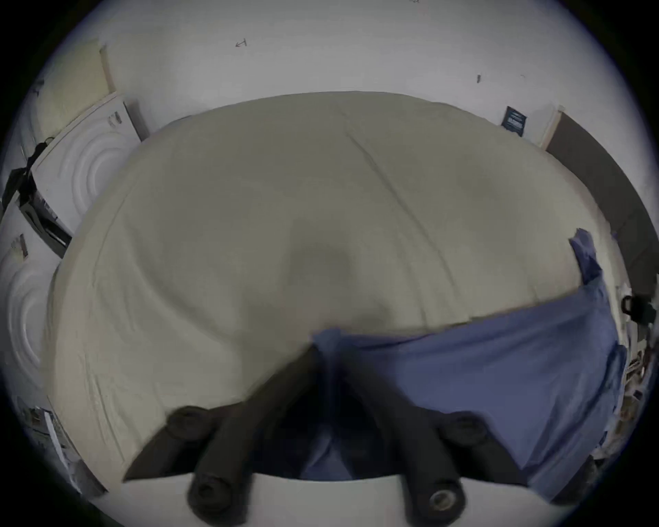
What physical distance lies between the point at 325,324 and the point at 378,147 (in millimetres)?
244

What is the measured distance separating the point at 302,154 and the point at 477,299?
0.25 metres

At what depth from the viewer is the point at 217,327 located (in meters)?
0.12

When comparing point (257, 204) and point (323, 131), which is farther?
point (323, 131)

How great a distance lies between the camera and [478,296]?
12.5cm

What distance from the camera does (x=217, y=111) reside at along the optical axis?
19.37 inches

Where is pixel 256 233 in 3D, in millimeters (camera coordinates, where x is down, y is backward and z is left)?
(-27, -159, 63)

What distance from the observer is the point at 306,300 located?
0.13 meters

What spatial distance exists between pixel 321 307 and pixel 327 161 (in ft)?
0.57

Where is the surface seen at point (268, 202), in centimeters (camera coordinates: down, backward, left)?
(-6.1, -17.8, 6.0)

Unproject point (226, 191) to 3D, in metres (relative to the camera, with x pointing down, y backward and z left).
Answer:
(-0.084, -0.193, 0.119)

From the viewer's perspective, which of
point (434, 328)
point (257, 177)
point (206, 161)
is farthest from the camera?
point (206, 161)

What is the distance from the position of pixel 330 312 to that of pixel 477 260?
0.14 metres

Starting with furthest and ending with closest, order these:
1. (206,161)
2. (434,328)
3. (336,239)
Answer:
(206,161), (336,239), (434,328)

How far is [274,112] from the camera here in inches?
14.27

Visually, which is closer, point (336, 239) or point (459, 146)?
point (336, 239)

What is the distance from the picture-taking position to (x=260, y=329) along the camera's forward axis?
0.394ft

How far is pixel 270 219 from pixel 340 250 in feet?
0.23

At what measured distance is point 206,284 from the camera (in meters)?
0.14

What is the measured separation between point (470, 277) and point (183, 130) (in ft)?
2.56

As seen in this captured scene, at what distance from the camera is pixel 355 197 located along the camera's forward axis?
178 mm

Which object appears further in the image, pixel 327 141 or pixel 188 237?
pixel 327 141

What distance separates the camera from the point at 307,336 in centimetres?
11.7
